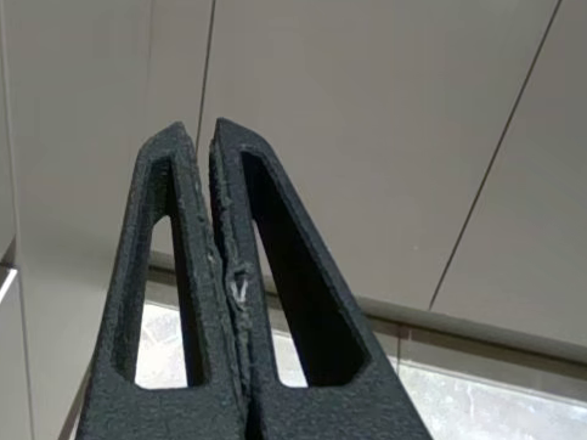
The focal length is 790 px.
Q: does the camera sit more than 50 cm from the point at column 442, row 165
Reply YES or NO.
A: YES
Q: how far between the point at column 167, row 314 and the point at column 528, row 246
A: 46.0 cm
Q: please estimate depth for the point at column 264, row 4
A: 79.8 cm
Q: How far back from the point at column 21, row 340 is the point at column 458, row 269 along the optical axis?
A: 41.2 cm
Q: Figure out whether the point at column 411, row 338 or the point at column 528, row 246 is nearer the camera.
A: The point at column 528, row 246
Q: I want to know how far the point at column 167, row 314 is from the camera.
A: 108.1 cm
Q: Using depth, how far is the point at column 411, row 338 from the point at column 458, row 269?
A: 16.6 cm
